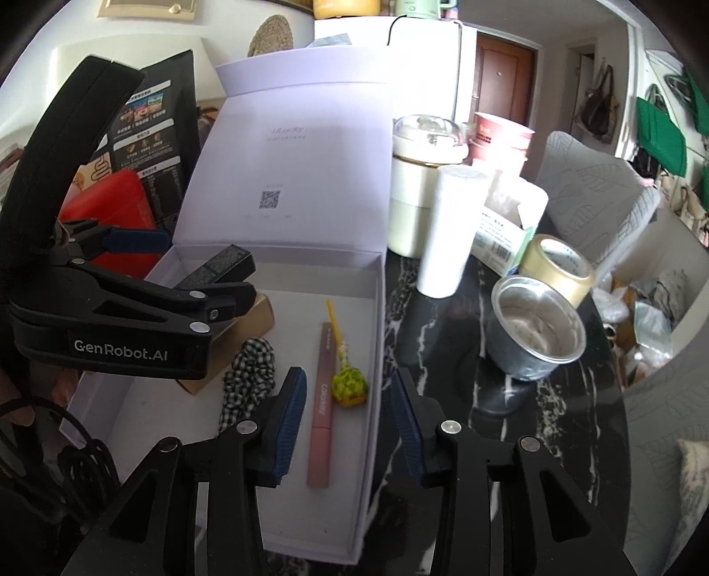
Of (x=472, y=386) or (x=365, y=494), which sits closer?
(x=365, y=494)

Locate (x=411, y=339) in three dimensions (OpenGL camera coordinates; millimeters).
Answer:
(56, -33, -236)

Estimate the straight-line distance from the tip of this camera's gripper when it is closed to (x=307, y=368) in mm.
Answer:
89

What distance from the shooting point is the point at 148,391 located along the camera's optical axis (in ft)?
0.604

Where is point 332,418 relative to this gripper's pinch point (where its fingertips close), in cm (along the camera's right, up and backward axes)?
(-1.2, -4.2, -4.6)

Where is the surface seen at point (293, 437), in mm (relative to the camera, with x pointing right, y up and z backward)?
(-20, -49, -89)

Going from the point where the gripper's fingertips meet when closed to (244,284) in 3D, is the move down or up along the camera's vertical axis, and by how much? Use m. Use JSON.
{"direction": "up", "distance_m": 0.046}

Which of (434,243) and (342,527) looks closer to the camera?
(342,527)

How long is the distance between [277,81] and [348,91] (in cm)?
9.4

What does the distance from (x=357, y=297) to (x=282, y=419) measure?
188 mm

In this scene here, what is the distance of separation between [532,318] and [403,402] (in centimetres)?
21.3

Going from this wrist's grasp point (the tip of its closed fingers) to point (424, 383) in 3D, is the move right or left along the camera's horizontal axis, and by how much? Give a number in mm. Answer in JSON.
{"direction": "right", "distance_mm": 59}

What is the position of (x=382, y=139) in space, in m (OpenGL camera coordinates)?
(0.033, 0.162, -0.235)

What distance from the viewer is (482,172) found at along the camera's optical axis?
7.96 inches

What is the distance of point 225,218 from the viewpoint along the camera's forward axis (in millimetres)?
239

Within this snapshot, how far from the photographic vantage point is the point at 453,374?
210 mm

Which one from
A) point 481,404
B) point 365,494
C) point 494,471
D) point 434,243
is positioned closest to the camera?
point 494,471

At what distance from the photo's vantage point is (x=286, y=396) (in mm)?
95

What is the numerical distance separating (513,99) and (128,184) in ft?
12.647

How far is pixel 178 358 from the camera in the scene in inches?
3.05

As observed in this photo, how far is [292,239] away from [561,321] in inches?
10.23

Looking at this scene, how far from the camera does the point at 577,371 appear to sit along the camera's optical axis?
0.201 metres

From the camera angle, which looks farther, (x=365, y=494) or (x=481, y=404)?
(x=481, y=404)

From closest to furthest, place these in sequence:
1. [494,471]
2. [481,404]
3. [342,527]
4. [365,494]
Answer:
[494,471] < [365,494] < [342,527] < [481,404]

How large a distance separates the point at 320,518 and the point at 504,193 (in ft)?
1.195

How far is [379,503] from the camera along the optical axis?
141mm

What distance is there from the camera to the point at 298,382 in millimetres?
105
